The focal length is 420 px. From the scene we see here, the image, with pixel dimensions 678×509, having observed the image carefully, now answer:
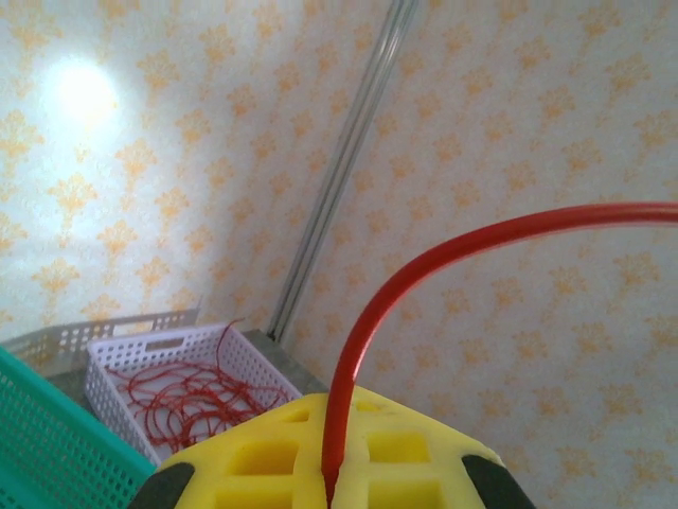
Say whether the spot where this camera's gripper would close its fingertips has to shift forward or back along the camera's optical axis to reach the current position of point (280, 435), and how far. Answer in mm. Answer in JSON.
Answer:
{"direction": "back", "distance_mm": 22}

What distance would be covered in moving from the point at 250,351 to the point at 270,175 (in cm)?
32.3

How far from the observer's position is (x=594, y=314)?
2.075 feet

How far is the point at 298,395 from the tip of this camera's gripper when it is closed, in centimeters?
60.3

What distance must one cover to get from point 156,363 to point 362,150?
564 millimetres

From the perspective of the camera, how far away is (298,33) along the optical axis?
0.674 meters

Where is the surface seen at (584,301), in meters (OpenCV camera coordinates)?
(0.388, 0.071, 0.641)

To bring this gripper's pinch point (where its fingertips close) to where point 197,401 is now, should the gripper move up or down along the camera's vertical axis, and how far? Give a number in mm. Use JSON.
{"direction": "down", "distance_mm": 201}

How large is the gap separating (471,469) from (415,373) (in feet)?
2.583

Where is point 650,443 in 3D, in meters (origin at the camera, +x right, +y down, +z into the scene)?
(0.456, 0.270, 0.594)

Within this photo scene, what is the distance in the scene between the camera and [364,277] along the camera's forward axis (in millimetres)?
873

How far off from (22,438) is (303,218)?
0.597 m

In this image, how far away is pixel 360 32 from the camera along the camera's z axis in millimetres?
769

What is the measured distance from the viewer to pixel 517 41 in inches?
27.11

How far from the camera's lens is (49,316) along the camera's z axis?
594 mm

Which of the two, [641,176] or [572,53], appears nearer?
[641,176]

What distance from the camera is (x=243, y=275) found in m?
0.852

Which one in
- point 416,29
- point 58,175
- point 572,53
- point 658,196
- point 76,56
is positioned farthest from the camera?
point 416,29

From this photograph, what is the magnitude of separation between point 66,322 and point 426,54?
2.516 ft

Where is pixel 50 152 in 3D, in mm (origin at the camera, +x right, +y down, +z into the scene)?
(-343, -125, 499)

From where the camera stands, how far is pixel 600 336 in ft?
2.064

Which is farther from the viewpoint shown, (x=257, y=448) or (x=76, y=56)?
(x=76, y=56)

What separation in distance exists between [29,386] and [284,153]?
52.4cm

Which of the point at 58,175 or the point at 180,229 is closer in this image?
the point at 58,175

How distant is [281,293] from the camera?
97.4 cm

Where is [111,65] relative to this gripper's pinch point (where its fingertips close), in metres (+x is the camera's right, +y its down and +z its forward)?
(-0.272, -0.267, 0.410)

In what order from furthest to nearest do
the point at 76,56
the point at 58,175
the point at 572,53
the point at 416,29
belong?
the point at 416,29 > the point at 572,53 > the point at 58,175 > the point at 76,56
